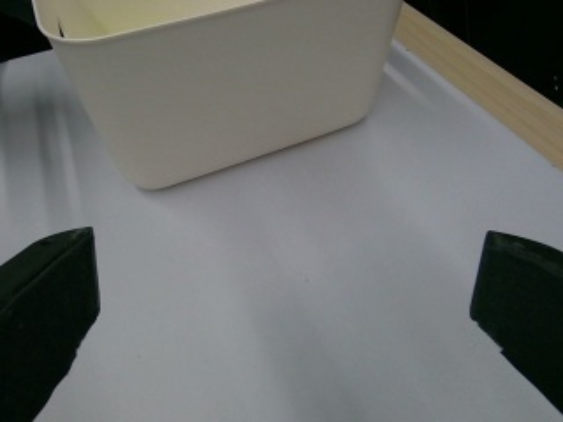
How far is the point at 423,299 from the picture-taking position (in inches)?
10.77

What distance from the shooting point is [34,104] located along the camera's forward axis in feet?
1.293

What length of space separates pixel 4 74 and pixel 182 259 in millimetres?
355

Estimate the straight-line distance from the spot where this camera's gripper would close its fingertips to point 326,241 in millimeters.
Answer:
191

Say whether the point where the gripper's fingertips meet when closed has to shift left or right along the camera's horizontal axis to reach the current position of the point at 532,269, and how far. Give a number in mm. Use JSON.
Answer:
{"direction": "right", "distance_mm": 49}

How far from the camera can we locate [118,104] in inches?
9.46

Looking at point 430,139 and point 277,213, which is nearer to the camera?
point 277,213

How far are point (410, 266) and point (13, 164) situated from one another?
0.365 metres

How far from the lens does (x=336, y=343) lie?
0.832 feet

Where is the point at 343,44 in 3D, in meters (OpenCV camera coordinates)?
(0.045, -0.121, 0.284)

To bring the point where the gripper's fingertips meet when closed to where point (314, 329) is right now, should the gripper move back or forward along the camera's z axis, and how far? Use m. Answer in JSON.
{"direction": "forward", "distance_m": 0.146}

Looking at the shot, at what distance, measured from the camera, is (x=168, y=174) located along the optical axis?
1.013 ft

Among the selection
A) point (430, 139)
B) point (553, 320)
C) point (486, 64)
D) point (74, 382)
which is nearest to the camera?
point (553, 320)

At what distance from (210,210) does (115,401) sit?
0.154 meters

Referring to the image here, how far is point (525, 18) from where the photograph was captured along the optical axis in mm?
1268

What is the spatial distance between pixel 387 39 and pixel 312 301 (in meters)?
0.209

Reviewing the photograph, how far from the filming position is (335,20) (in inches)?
10.32

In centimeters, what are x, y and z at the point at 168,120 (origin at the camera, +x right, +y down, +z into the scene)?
(-8.1, -6.4, 26.5)

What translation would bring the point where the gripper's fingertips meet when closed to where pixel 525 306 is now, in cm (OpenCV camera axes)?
(4.9, 1.2, -3.4)

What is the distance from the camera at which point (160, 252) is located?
291 millimetres

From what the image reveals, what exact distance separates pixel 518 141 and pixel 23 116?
491mm

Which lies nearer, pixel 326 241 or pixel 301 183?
pixel 326 241

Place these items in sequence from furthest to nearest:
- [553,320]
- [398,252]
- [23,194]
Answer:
1. [23,194]
2. [398,252]
3. [553,320]

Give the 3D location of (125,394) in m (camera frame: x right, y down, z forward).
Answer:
(-0.098, 0.116, 0.231)

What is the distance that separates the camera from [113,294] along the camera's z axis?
0.270 metres

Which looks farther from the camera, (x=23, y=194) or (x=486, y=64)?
(x=486, y=64)

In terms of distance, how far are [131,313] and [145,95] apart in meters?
0.150
